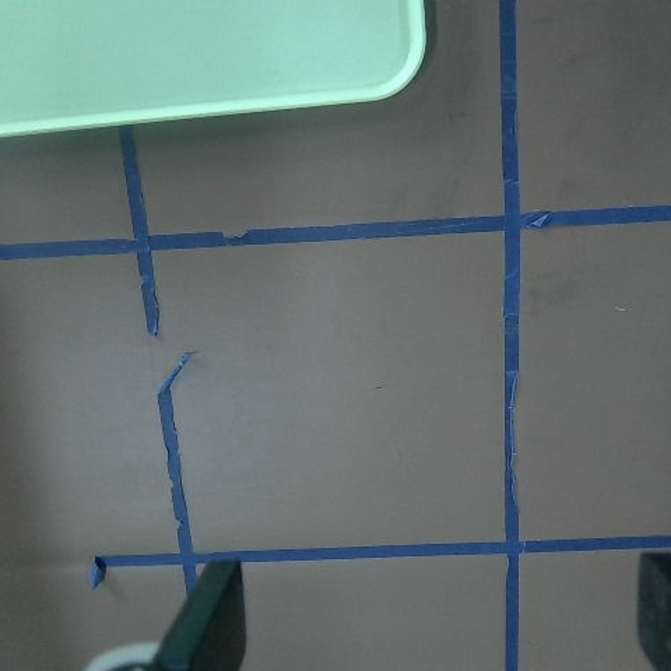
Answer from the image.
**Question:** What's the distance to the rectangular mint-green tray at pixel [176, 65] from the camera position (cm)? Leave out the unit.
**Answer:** 39.6

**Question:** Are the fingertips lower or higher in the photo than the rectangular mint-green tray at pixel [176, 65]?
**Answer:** lower

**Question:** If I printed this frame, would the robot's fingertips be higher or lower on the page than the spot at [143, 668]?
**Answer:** higher

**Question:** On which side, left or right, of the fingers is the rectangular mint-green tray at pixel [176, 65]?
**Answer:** left

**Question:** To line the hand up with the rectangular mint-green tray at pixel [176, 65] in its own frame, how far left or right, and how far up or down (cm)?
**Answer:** left: 14.4 and up: 19.9

